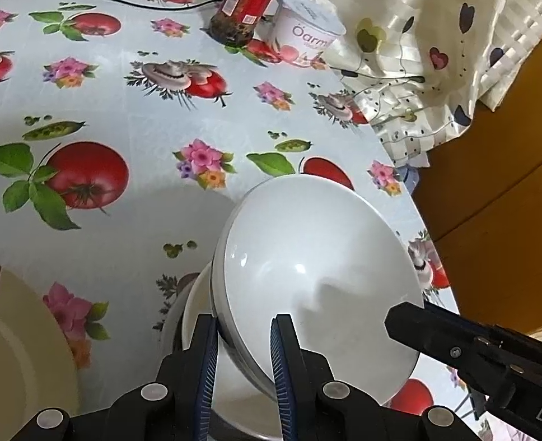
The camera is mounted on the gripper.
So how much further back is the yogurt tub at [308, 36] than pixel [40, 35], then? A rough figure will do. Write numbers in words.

Fifteen centimetres.

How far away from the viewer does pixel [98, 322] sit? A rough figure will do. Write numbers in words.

Nineteen centimetres.

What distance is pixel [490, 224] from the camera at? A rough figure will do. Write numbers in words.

Eighty-nine centimetres.

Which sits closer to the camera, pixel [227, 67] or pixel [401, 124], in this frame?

Pixel [227, 67].

